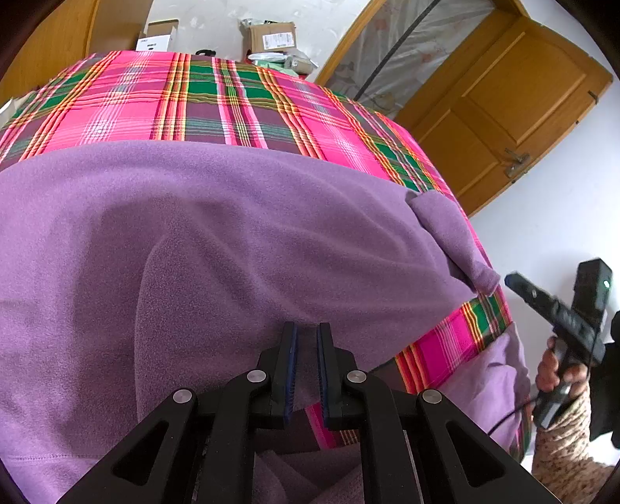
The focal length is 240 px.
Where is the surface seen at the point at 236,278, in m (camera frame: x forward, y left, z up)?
(0.120, 0.038, -0.013)

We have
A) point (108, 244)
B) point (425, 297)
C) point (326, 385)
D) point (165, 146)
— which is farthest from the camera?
point (425, 297)

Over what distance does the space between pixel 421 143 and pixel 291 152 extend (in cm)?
158.0

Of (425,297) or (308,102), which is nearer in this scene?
(425,297)

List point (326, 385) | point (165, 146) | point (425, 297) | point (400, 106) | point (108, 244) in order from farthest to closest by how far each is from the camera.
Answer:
point (400, 106) → point (425, 297) → point (165, 146) → point (108, 244) → point (326, 385)

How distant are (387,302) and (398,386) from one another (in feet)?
0.200

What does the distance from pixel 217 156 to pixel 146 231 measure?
0.081 meters

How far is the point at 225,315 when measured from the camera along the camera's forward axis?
10.8cm

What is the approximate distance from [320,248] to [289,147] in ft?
0.408

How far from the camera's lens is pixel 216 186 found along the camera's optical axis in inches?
5.88

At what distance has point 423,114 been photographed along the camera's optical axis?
1391mm

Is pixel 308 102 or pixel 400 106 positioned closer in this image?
pixel 308 102

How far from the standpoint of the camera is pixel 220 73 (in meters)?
0.266

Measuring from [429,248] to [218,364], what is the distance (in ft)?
0.701

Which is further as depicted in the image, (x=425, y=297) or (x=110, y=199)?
(x=425, y=297)

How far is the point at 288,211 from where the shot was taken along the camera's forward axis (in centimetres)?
16.7

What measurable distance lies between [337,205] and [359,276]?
62 millimetres

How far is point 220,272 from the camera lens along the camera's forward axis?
0.117m

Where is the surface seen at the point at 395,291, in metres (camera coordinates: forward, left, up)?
(0.170, -0.064, -0.029)

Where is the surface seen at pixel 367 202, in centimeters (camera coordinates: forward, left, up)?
(21.5, -5.3, 4.6)

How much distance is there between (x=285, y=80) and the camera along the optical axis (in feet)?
1.116

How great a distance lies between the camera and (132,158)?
129mm

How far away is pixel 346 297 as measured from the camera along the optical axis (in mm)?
149
